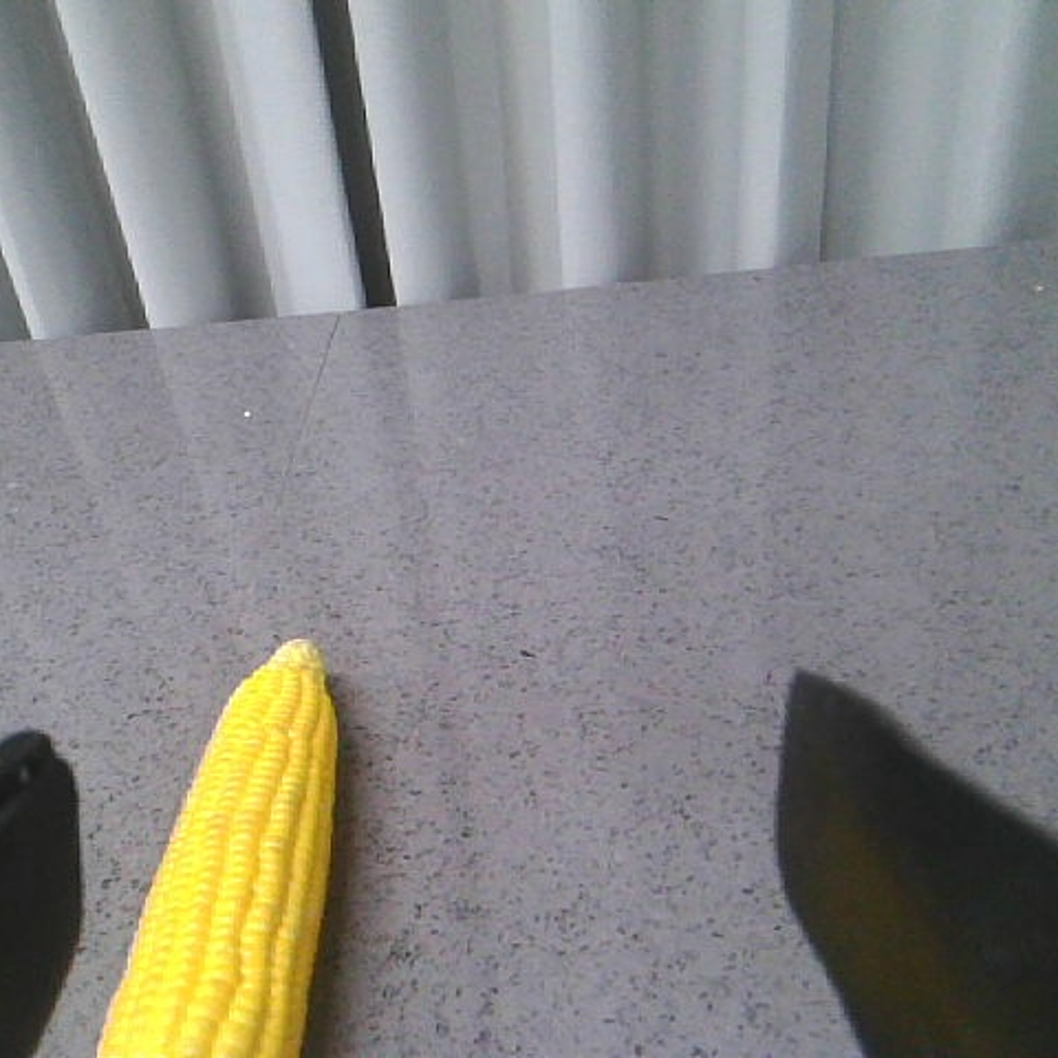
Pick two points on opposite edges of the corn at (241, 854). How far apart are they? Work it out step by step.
True size ~ 4.6 cm
Opposite edges: (167, 843), (326, 868)
Size in pixels = sqrt((326 - 167)**2 + (868 - 843)**2) = 161 px
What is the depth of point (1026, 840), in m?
0.09
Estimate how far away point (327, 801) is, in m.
0.34
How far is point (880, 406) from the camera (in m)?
0.54
